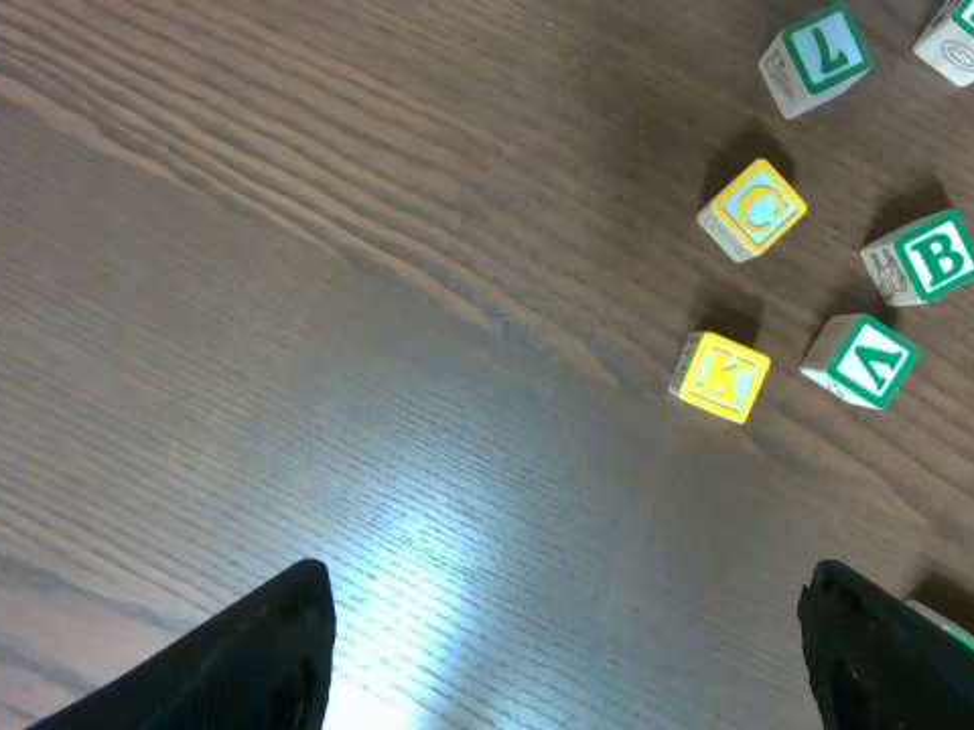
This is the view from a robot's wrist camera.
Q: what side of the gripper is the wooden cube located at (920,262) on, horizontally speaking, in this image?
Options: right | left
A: right
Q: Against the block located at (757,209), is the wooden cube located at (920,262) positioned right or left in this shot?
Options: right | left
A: right
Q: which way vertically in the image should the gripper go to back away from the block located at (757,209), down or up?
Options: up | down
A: down
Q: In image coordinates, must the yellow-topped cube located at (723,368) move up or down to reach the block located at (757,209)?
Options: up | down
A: up
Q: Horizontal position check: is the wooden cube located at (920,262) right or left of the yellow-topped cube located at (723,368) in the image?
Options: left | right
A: right
